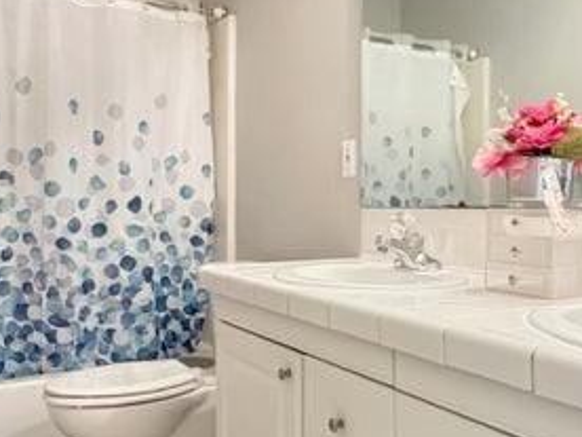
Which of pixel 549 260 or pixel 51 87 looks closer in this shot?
pixel 549 260

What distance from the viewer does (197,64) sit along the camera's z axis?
261 cm

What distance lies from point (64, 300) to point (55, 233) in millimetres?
243

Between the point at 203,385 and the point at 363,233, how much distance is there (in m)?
0.70

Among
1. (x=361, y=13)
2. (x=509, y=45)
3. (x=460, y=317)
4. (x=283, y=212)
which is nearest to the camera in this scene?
(x=460, y=317)

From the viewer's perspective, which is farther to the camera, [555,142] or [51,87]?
[51,87]

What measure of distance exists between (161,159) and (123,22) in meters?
0.53

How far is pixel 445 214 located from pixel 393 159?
0.24m

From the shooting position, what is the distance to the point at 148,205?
250 centimetres

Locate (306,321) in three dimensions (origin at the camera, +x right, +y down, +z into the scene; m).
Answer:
(0.03, 0.19, 1.21)

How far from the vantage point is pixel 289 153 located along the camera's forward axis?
2230mm

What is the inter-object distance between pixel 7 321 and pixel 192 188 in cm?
81

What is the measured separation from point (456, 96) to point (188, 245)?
135 centimetres

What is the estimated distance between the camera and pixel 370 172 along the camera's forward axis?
183 cm

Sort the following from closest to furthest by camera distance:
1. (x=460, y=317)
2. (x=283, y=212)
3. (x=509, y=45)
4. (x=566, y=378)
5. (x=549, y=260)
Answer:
(x=566, y=378) < (x=460, y=317) < (x=549, y=260) < (x=509, y=45) < (x=283, y=212)

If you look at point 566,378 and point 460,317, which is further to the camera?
point 460,317

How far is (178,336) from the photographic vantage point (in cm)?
257

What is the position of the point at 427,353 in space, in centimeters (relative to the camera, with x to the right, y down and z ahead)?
(19, 19, 89)

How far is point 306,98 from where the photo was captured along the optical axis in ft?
6.94

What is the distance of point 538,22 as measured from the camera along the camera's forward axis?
1369mm

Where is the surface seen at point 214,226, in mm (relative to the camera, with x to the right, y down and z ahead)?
(-310, 33, 2694)

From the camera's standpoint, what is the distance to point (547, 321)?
85cm

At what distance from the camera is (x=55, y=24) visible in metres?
2.36
